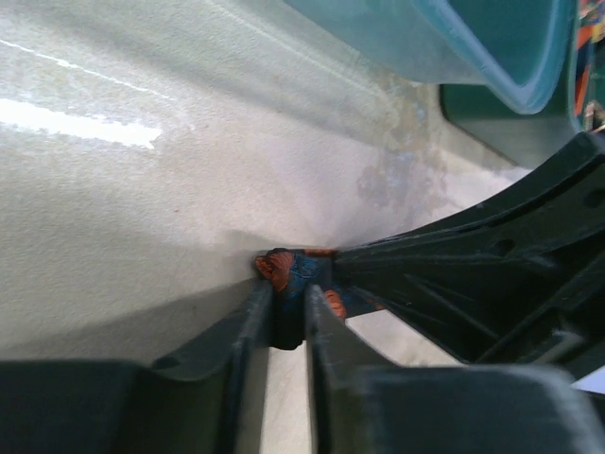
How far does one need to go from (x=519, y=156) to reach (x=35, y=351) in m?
0.431

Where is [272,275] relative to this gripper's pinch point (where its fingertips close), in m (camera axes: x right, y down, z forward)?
(-0.007, -0.006, 0.003)

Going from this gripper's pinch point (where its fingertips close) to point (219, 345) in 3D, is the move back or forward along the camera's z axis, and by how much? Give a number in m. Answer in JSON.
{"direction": "back", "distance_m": 0.065}

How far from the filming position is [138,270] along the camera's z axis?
0.399ft

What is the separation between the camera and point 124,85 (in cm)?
11.3

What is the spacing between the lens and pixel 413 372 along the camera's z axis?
0.107 feet

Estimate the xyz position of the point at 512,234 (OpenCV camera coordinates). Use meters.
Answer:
(0.077, 0.002, 0.139)

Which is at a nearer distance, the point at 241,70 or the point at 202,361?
the point at 202,361

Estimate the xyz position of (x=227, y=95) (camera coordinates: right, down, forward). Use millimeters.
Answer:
(-31, -52, 141)

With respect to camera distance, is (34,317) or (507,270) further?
(507,270)

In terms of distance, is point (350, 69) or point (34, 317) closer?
point (34, 317)

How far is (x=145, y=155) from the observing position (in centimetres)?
12.0

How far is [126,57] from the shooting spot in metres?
0.113

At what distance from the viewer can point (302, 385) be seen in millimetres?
190

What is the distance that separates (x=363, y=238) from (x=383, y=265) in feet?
0.171

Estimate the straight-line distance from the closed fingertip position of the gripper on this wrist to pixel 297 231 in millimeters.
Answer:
37

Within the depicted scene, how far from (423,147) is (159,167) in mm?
200

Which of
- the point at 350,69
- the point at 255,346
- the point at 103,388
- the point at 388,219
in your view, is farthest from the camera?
the point at 388,219

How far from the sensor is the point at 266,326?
11.7 cm

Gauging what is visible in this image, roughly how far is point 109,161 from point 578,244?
0.158m

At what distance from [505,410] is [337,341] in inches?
2.25

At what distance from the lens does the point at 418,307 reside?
176 mm

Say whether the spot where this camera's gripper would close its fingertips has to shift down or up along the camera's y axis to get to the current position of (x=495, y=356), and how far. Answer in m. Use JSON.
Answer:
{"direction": "down", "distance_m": 0.030}

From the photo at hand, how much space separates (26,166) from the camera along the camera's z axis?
97mm

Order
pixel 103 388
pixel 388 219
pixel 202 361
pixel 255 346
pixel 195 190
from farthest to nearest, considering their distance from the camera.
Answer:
pixel 388 219, pixel 195 190, pixel 255 346, pixel 202 361, pixel 103 388

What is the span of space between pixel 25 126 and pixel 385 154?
18.1cm

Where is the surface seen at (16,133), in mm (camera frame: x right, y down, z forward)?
(-76, -25, 95)
